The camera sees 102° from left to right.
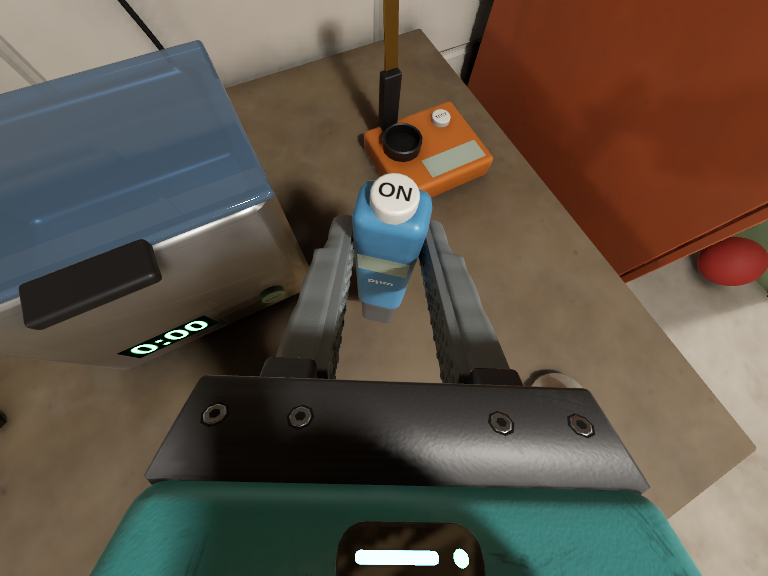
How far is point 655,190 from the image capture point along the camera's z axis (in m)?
0.37

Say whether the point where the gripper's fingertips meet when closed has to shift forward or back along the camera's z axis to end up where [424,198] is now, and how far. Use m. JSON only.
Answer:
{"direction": "back", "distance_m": 0.047}

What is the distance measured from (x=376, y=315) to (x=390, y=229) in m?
0.13

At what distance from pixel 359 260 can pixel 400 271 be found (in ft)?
0.07

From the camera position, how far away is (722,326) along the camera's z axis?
1266 mm

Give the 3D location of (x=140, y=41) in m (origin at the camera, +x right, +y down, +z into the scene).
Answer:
(-0.265, -0.268, 0.339)

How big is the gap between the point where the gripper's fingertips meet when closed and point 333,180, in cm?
23.4

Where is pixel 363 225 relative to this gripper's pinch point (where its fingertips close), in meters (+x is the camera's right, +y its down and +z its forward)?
(-0.009, 0.006, -0.049)

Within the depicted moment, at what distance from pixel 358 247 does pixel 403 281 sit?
3.6 cm

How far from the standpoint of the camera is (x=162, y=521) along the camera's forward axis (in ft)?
0.14

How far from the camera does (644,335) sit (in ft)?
1.05

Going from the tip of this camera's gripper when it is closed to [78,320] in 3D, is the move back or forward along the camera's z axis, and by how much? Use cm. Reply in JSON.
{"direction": "forward", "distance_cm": 2.6}

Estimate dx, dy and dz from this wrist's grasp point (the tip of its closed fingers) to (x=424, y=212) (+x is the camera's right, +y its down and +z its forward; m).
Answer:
(0.013, 0.002, -0.049)

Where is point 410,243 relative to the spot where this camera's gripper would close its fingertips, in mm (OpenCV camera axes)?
(9, 13, -45)

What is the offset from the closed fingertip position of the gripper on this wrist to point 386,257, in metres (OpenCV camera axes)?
(-0.001, 0.016, -0.029)

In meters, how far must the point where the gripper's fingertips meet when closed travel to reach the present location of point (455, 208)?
0.22

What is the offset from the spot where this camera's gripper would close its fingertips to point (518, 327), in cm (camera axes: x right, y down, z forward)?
(13.6, 7.0, 15.3)

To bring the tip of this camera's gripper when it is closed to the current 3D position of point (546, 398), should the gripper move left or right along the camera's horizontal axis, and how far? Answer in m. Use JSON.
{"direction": "right", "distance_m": 0.031}

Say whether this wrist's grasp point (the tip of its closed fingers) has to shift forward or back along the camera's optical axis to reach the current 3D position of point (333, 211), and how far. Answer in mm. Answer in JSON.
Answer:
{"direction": "forward", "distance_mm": 189}

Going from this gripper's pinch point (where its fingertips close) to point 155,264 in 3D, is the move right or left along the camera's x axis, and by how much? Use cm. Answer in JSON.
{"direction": "left", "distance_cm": 11.9}
